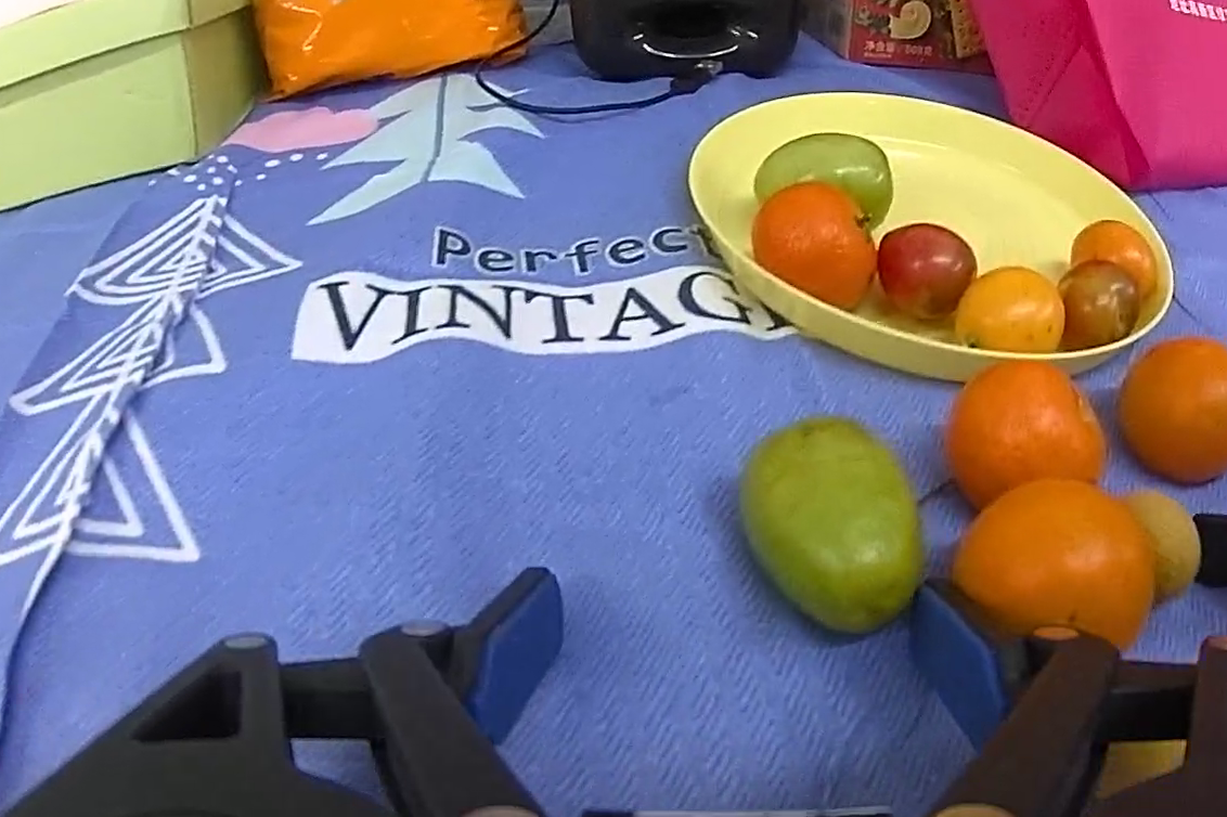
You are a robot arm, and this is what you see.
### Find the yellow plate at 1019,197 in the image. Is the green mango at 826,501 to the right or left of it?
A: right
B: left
B

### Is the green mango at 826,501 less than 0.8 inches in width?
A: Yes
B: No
B

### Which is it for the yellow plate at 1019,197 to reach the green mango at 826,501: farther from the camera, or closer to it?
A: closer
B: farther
A

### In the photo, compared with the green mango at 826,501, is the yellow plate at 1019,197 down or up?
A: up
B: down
A

